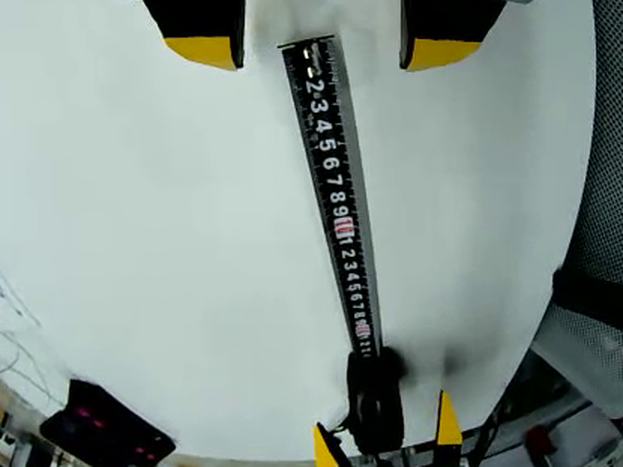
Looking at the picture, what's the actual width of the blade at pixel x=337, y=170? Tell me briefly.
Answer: It's about 28 millimetres across.
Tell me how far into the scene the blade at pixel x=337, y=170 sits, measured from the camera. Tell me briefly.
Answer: Roughly 168 millimetres from the viewpoint.
